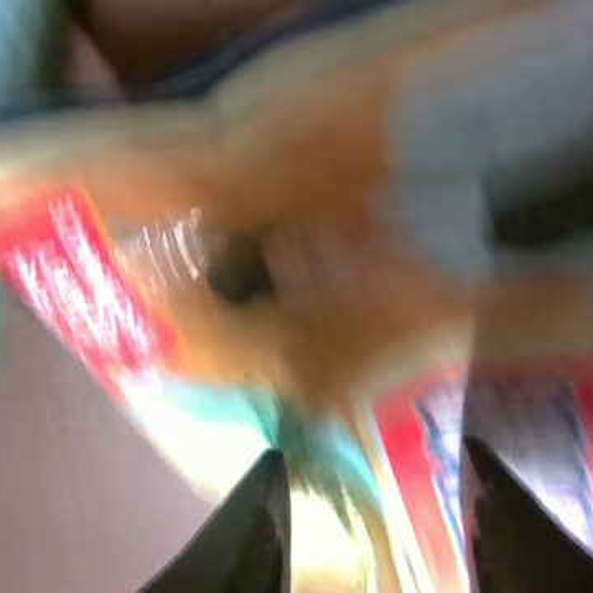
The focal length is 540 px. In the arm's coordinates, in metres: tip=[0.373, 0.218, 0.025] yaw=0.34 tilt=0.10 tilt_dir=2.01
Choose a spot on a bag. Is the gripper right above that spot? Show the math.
Bag: at (331, 280)
Spot straight below the gripper: (357, 443)
Error right in the image ≈ -0.005 m
Error up in the image ≈ 0.034 m
Image right, in the arm's axes = (cos(yaw), sin(yaw)) = (cos(0.34), sin(0.34)) = (0.943, 0.333)
Image up, in the arm's axes = (-sin(yaw), cos(yaw)) = (-0.333, 0.943)
Move = error right × image right + error up × image up = -0.005 × (0.943, 0.333) + 0.034 × (-0.333, 0.943) = (-0.016, 0.030) m
Goal = tip + move = (0.373, 0.218) + (-0.016, 0.030) = (0.357, 0.248) m
Distance to move = √((-0.016)² + 0.030²) = 0.034 m
Lined up (within 0.02 m)? 0.034 ≥ 0.02, so no
